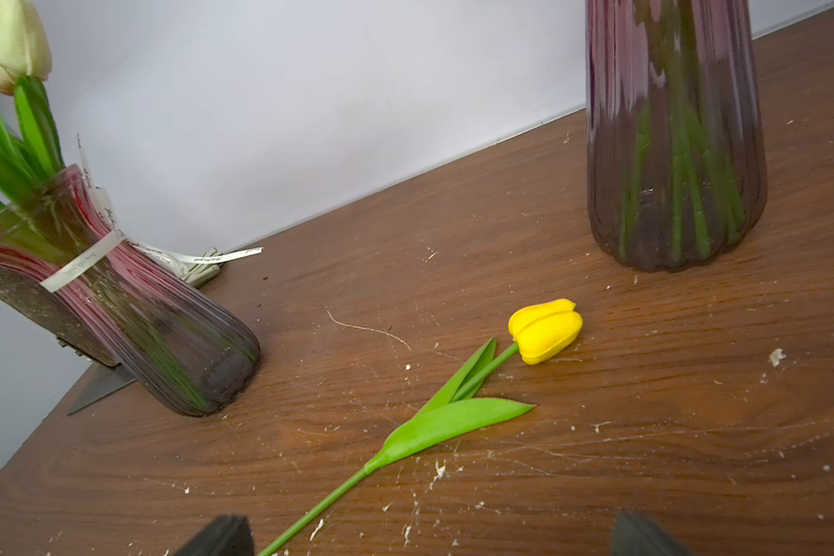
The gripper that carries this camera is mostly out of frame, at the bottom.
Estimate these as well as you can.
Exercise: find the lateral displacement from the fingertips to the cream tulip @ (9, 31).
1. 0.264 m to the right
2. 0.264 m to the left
2
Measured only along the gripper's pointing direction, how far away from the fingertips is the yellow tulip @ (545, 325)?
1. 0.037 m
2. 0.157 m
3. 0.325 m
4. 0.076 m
2
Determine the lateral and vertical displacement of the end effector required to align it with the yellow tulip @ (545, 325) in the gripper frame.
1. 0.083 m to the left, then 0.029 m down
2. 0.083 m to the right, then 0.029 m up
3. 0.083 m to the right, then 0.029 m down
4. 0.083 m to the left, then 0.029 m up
3
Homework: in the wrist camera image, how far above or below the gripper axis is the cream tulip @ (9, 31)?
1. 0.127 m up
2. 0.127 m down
1
